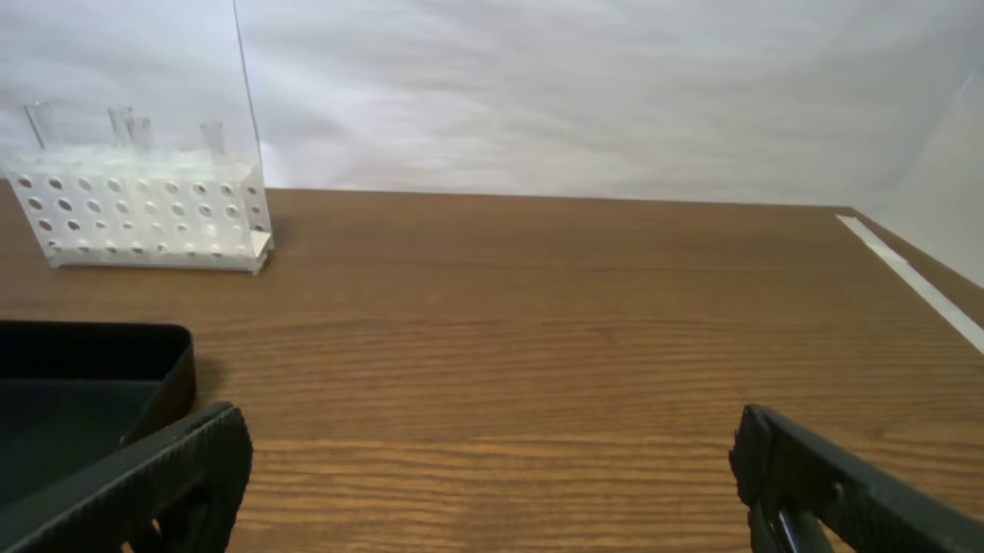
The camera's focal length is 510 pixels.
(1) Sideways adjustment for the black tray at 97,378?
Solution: left: 0.263 m
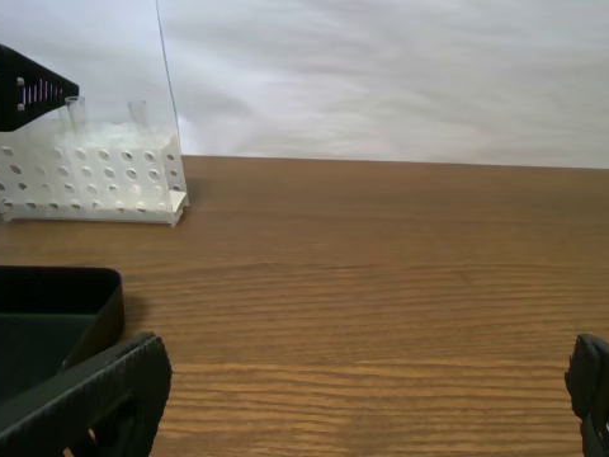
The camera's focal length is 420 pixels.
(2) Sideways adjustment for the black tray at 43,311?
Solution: left: 0.262 m
